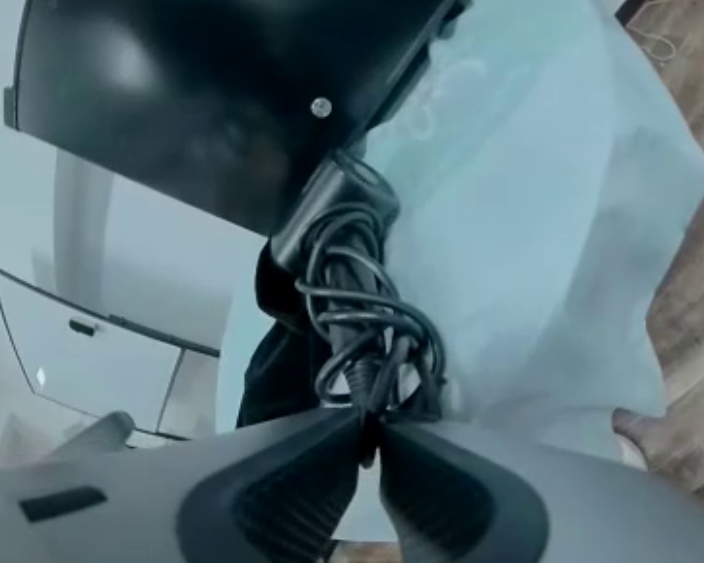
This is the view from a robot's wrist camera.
how far away is the spot at 138,365 from the spot at 132,53
Answer in m.
Answer: 1.333 m
how far away is the spot at 586,47 from the spot at 146,410
Answer in m.
Answer: 2.085 m
how far away is the spot at 96,288 from the spot at 528,66
Answer in m.
Answer: 1.742 m
Compared with the spot at 528,66, is the spot at 96,288 farther from the camera?
Answer: Yes
